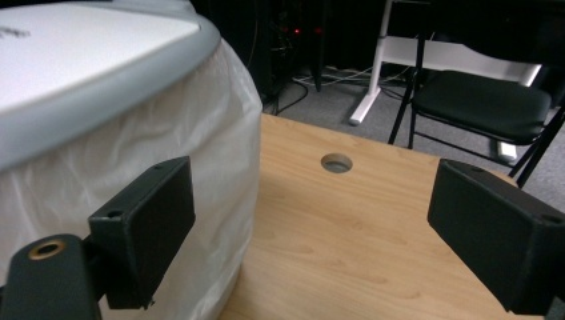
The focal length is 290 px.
Prompt: How far does the camera sit from the surface at (564, 187) (centimetres)?
Response: Around 124 cm

Prompt: How far away from the viewer does the surface at (452, 140) sit (centimetres)?
Response: Around 152 cm

Prompt: Where in the image can you see a white bin liner? (Use "absent" if it's out of view.)
Response: (216, 168)

